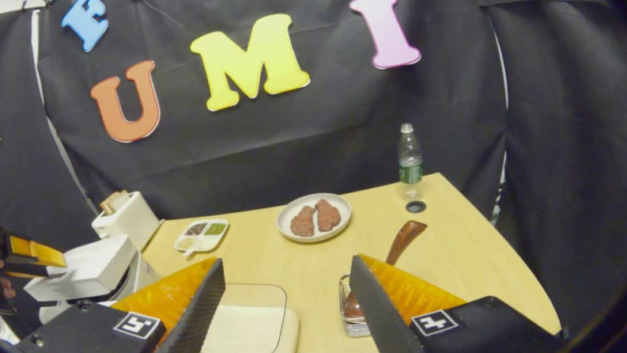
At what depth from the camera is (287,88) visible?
76.4 centimetres

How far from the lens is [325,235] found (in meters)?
0.587

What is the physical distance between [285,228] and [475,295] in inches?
19.49

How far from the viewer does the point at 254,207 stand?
89.1cm

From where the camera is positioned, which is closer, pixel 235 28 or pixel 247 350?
pixel 247 350

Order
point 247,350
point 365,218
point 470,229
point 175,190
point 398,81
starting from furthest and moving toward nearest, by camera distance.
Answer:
point 175,190 → point 398,81 → point 365,218 → point 470,229 → point 247,350

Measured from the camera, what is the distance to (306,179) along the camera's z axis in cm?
86.4

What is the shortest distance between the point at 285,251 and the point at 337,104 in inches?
20.64

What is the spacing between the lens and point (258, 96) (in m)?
0.765

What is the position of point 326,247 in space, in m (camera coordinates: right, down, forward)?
(0.032, 0.187, 0.572)

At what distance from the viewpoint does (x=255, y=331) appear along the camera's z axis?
33.7 centimetres

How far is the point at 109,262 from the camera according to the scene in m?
0.300

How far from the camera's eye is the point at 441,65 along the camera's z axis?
72.2 centimetres

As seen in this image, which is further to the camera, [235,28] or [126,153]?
[126,153]

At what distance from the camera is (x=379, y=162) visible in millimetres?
853

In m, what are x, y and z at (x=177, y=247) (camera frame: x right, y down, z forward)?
(-0.389, 0.242, 0.637)

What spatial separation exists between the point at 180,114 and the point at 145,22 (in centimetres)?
44.6

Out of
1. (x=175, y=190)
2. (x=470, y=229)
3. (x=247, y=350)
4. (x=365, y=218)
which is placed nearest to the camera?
(x=247, y=350)

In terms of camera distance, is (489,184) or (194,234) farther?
(489,184)

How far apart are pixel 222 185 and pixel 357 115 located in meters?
0.538

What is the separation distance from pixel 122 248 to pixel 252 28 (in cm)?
80.4

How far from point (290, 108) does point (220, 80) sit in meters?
0.262

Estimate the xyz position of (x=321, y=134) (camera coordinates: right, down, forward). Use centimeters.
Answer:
(2.7, -15.2, 81.1)
